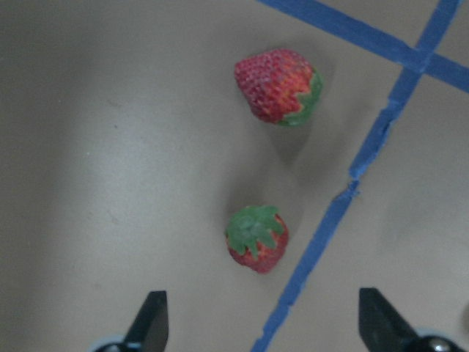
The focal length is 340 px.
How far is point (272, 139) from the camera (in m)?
0.170
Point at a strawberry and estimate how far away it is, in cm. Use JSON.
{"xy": [256, 231], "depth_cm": 16.2}
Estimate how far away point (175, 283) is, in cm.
19.7
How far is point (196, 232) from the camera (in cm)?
18.7
